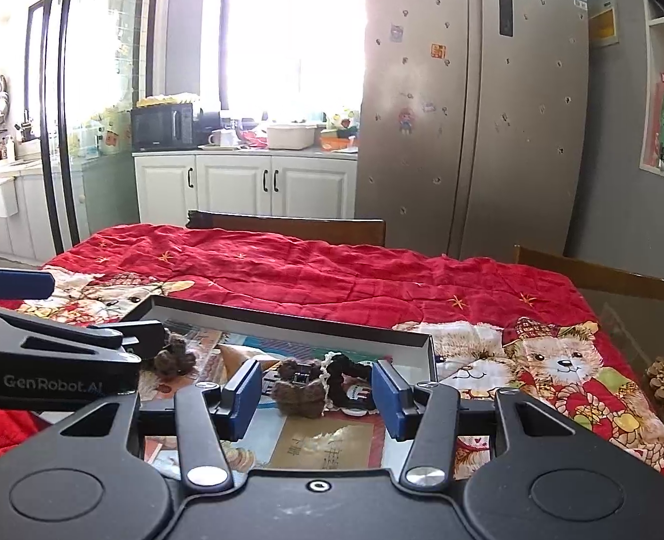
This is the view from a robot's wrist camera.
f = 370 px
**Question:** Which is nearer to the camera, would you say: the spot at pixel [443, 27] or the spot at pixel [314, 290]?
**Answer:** the spot at pixel [314, 290]

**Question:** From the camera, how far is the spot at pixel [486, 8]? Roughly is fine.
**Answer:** 42 in

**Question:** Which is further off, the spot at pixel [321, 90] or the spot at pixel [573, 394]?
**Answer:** the spot at pixel [321, 90]

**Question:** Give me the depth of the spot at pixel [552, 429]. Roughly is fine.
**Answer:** 3 in

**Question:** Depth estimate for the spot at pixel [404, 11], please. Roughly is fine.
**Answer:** 45 in

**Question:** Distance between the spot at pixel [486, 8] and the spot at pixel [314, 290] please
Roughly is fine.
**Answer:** 51 in

